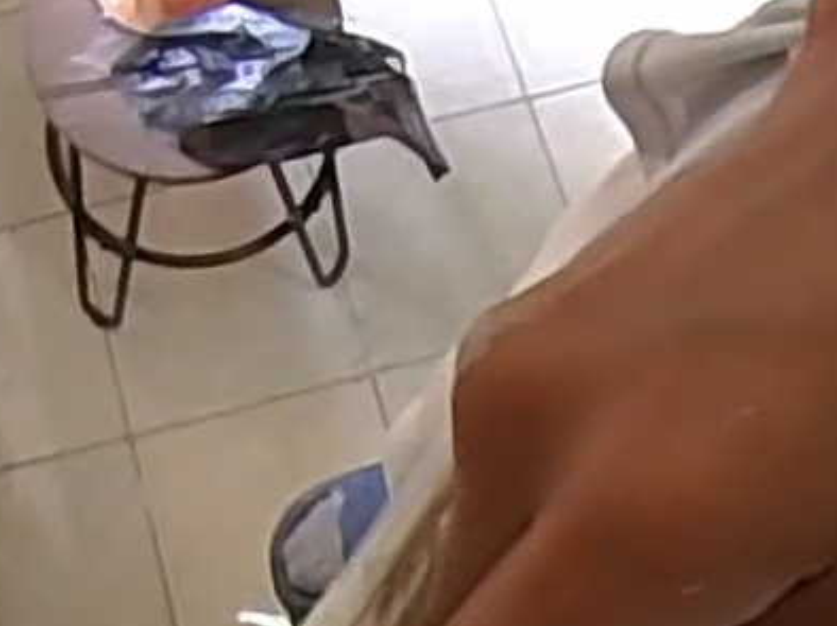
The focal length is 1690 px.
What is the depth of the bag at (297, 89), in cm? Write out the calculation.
Endpoints: (109, 87), (416, 89)
Actual size ≈ 28.8 cm
Apparent size = sqrt((416 - 109)^2 + (89 - 87)^2) = 307 px
Distance from the camera = focal length * actual size / apparent size = 1690 * 28.8 / 307 = 158.5 cm
